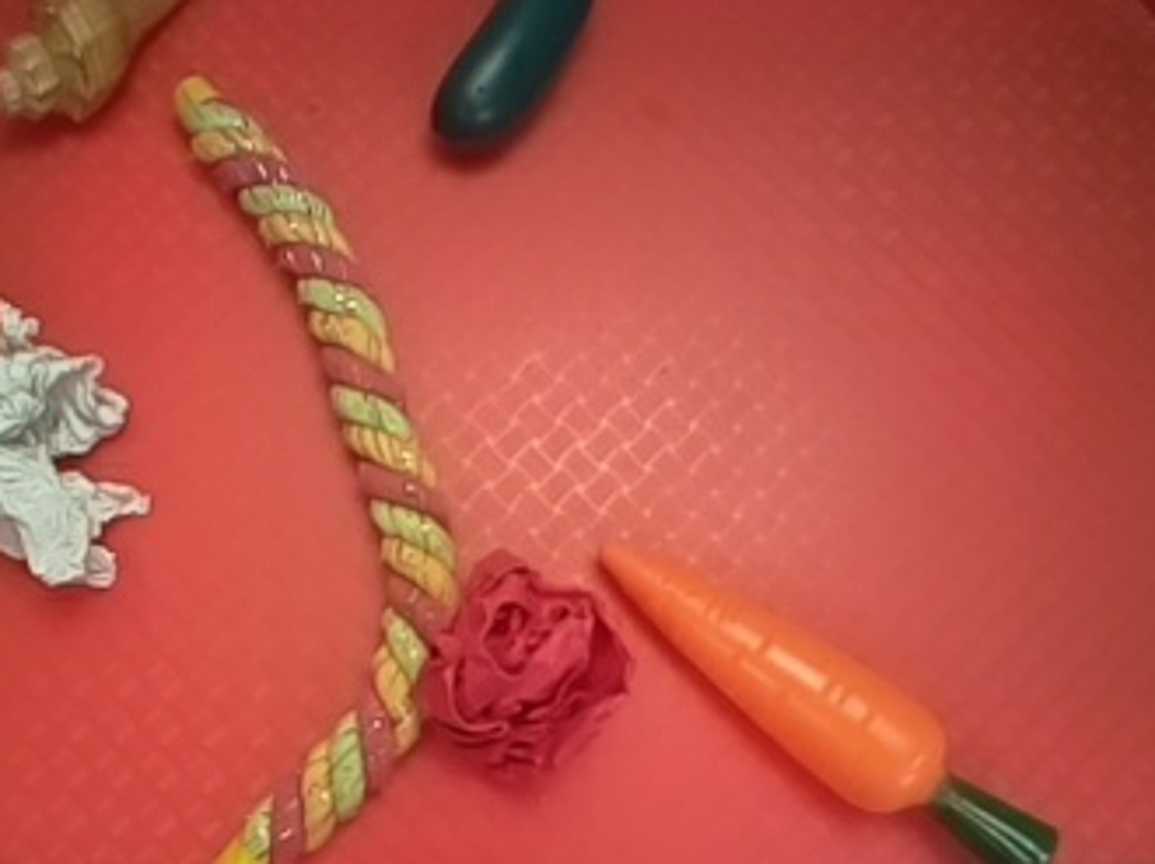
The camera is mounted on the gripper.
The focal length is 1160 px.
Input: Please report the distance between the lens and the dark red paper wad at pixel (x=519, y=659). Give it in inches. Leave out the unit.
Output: 9.5
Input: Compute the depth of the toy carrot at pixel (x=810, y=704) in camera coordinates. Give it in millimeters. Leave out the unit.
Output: 261
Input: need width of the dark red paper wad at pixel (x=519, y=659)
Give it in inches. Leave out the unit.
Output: 1.5
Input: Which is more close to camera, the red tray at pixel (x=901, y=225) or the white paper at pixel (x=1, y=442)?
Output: white paper
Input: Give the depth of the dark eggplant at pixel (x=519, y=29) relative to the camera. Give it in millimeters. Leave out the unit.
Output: 283
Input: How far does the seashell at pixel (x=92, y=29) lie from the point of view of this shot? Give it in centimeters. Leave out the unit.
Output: 28.2
